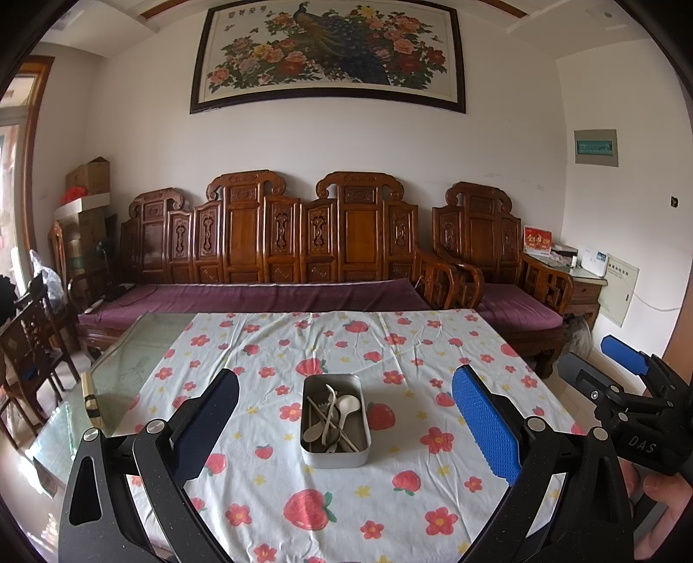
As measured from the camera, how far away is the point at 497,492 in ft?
1.036

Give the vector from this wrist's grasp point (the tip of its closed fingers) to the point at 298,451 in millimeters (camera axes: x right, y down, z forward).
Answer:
(-89, 259, 301)

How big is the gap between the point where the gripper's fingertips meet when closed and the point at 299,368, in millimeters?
570

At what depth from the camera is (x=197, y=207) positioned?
57.23 inches

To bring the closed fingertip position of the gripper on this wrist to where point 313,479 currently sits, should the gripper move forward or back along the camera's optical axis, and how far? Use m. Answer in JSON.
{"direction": "forward", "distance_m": 0.245}

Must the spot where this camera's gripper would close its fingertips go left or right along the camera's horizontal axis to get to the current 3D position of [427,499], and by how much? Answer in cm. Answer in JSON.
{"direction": "right", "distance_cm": 13.6}

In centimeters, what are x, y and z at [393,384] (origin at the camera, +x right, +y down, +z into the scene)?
(11.5, 21.8, 61.7)

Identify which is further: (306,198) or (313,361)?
(306,198)

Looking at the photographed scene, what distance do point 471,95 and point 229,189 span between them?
1727 millimetres

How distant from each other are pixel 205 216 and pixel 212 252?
23.5 centimetres

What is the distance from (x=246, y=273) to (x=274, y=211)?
408 mm

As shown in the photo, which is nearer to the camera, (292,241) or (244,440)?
(244,440)

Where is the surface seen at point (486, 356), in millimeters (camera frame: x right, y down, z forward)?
(421, 185, 706)

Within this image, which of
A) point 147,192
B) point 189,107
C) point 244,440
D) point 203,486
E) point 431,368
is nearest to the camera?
point 203,486

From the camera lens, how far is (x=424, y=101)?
1.300 metres

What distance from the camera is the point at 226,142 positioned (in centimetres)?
135.8

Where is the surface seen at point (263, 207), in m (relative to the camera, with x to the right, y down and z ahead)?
(-0.488, -0.520, 1.473)

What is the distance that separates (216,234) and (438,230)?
1.380 m

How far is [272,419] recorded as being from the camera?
1.651 ft

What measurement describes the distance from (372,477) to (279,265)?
4.377 ft

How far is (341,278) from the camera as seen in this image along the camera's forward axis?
157.0 cm

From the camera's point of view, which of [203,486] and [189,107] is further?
[189,107]

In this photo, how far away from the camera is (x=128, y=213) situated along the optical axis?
4.634 feet

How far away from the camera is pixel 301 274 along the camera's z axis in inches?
61.17

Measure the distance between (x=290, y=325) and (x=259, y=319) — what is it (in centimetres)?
12.5

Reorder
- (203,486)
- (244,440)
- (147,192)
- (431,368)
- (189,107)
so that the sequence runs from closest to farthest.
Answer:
(203,486) → (244,440) → (431,368) → (189,107) → (147,192)

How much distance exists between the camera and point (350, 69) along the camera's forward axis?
1.203 m
